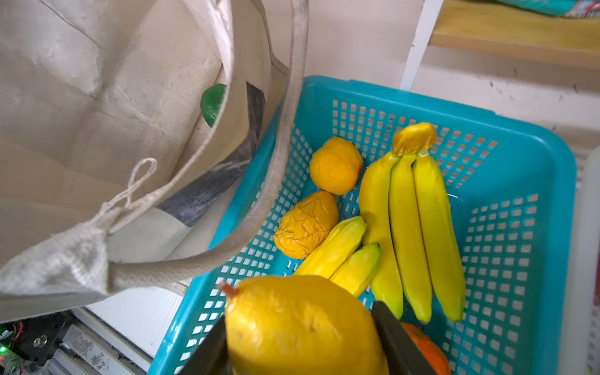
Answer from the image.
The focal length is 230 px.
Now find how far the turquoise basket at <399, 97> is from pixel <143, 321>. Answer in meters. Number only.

0.410

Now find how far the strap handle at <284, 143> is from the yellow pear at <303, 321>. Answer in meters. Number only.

0.187

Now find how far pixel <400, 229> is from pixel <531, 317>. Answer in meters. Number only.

0.114

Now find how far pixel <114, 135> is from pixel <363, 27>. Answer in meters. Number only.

0.417

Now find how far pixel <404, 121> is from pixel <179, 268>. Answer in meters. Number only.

0.231

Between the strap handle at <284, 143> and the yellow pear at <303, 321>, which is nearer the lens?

yellow pear

